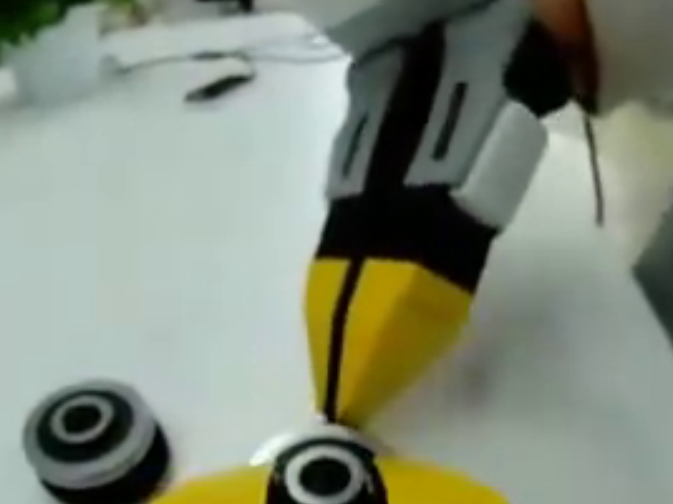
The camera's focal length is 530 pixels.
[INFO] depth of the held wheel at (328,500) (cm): 12
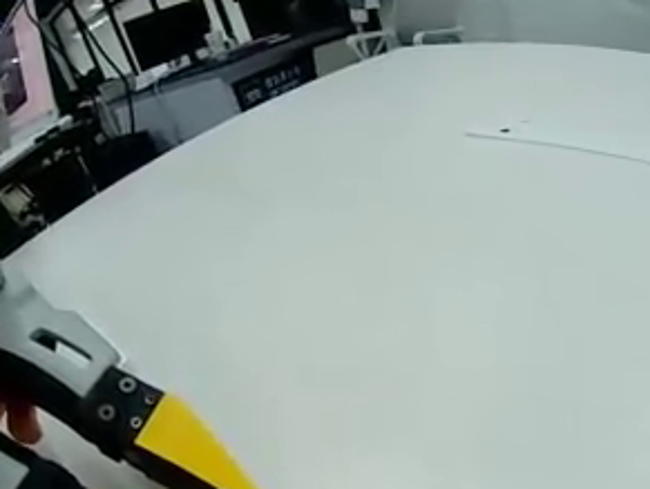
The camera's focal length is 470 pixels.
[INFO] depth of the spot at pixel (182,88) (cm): 218
